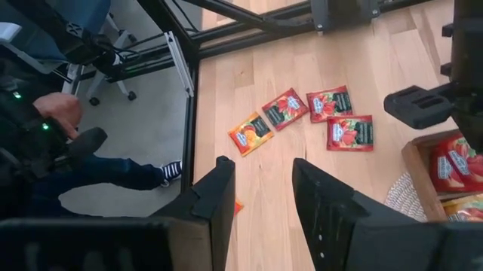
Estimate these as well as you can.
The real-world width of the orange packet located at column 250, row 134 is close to 2.9 inches.
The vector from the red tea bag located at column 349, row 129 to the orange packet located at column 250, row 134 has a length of 7.4 inches.
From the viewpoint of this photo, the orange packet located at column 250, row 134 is 19.8 inches away.
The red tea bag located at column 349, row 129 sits 17.4 inches from the camera.
